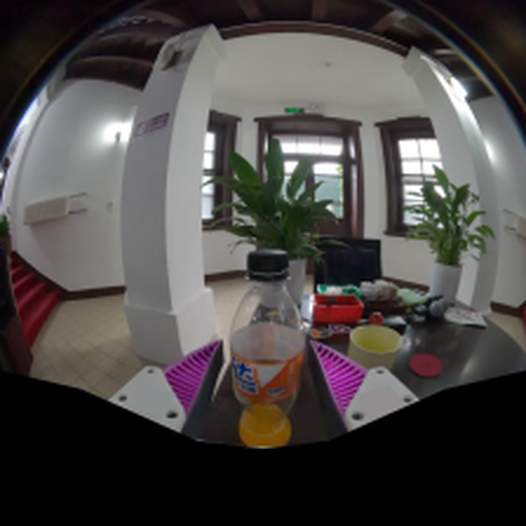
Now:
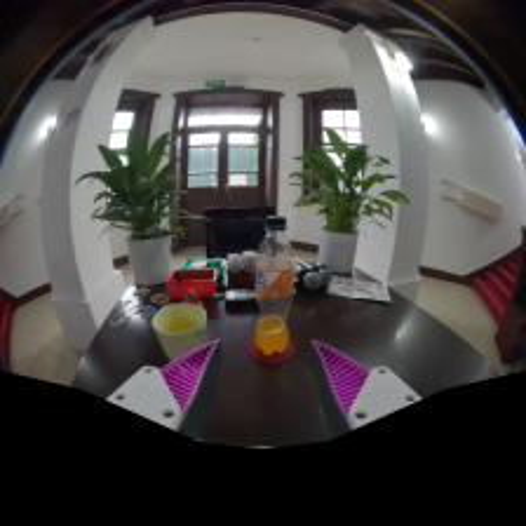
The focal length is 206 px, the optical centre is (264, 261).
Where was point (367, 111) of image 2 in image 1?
[445, 143]
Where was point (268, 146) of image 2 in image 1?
[353, 177]
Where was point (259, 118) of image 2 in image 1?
[341, 148]
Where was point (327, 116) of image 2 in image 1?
[403, 146]
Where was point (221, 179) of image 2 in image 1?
hidden
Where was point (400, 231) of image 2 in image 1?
[480, 264]
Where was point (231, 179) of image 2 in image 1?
hidden
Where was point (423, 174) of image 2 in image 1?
[494, 206]
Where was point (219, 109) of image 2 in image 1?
[301, 137]
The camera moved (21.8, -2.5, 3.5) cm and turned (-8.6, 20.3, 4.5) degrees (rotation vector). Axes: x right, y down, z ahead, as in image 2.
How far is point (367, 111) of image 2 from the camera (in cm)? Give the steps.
Same point in image 1: (445, 143)
Lens distortion: too large to triangulate
Estimated depth: about 115.9 cm
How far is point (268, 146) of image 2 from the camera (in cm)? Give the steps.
Same point in image 1: (353, 177)
Lens distortion: too large to triangulate
Estimated depth: about 343.1 cm
